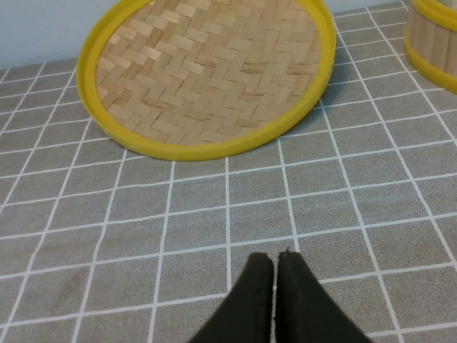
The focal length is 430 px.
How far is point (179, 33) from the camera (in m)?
0.479
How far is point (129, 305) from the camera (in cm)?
27.4
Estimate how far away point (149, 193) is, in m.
0.352
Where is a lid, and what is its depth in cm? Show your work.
Location: (206, 75)
Opposite edges: (76, 80), (329, 80)
Size in the image = 329 − 76 = 253 px
True size ≈ 25.3 cm
Depth = focal length × true size ÷ size in the image = 430 × 25.3 ÷ 253 = 43.0 cm
